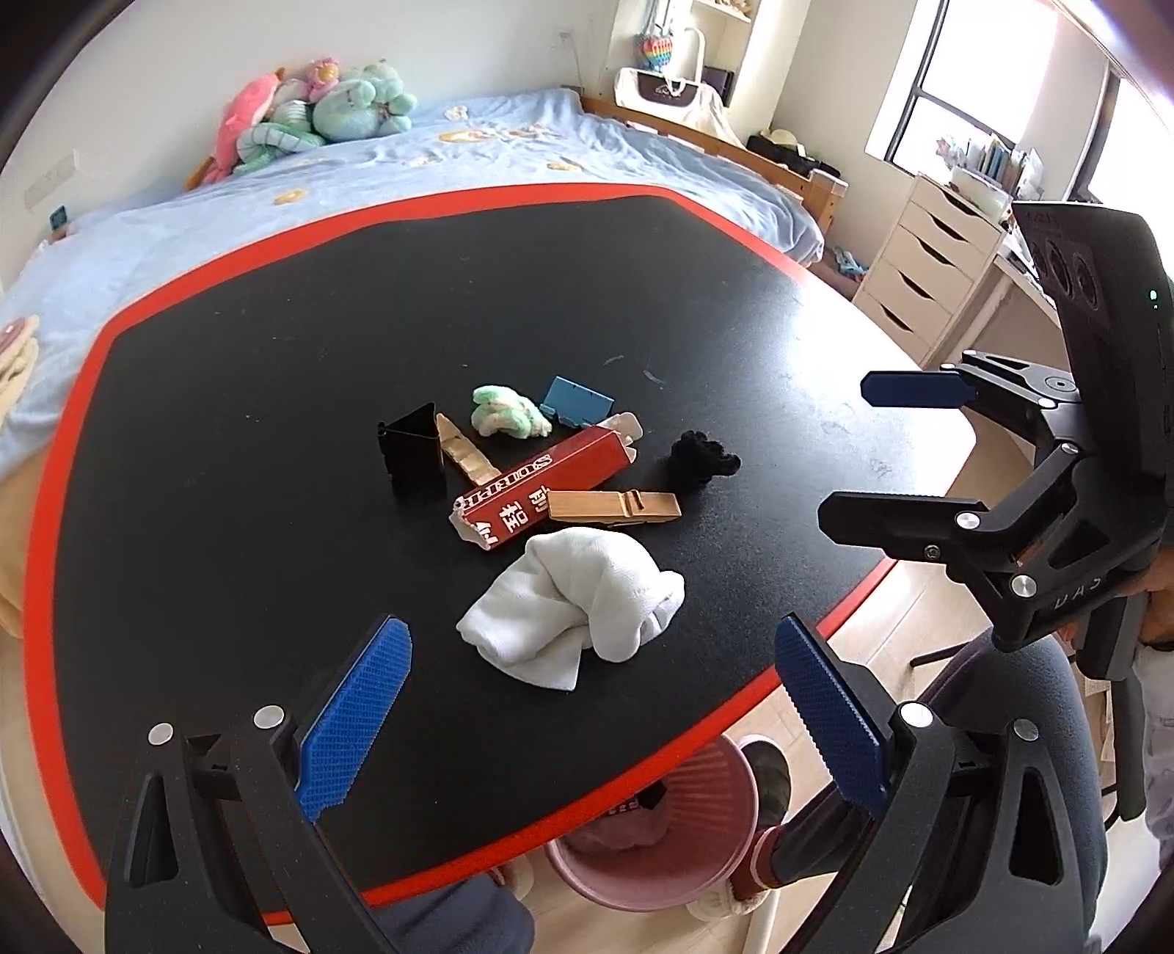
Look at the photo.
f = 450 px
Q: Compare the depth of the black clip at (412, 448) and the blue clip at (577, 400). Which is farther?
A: The blue clip
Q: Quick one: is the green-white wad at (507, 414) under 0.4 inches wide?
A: No
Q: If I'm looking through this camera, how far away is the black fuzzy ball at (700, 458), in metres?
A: 0.199 metres
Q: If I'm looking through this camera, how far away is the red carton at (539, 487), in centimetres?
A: 18.0 centimetres
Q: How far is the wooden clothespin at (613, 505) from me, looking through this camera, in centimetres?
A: 18.4 centimetres
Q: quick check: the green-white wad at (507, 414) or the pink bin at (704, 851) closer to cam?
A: The green-white wad
